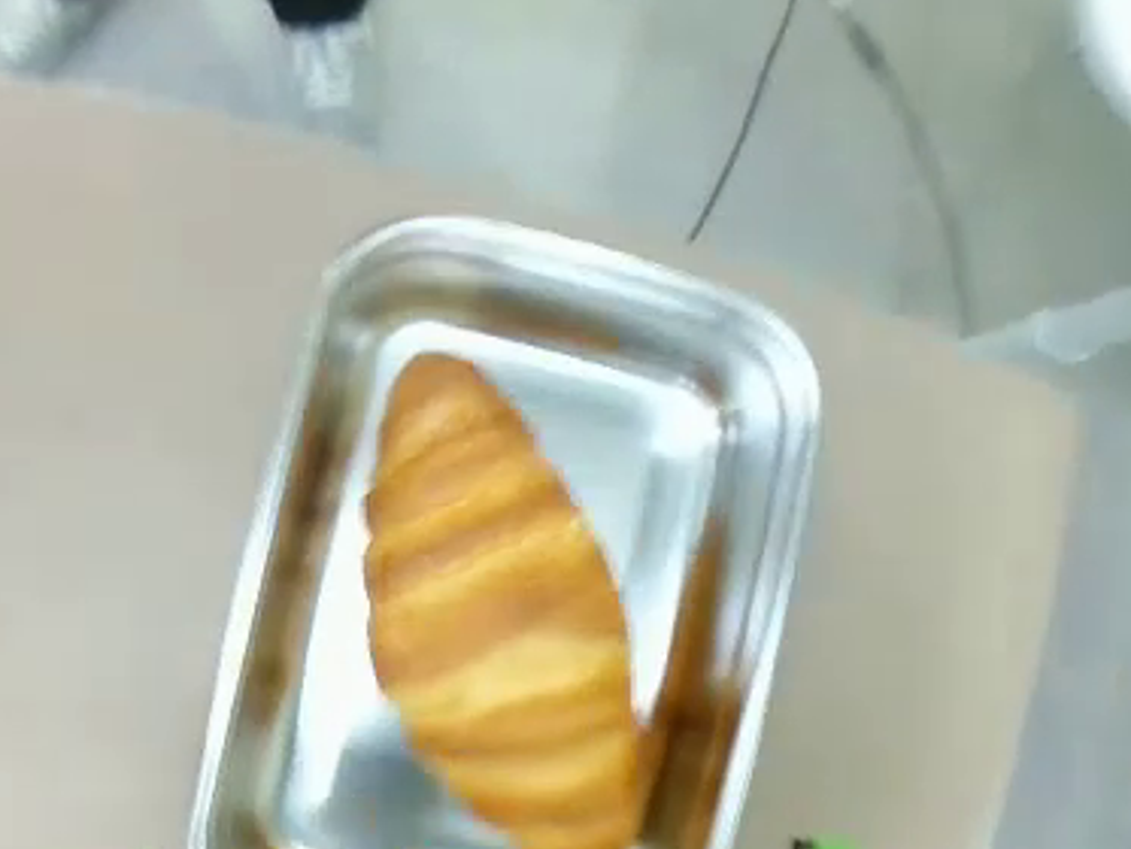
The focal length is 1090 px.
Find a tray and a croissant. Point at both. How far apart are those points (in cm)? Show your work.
Tray: pixel (662, 389), depth ~ 30.7 cm
Croissant: pixel (501, 659), depth ~ 26.1 cm
Difference in the image plane ~ 8.9 cm
Depth difference = 30.7 - 26.1 = 4.6 cm
Distance = sqrt(difference in the image plane**2 + depth difference**2) = sqrt(8.9**2 + 4.6**2) = 10.0 cm
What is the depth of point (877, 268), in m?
1.233
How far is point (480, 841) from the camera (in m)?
0.310
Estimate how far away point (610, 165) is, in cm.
121.5
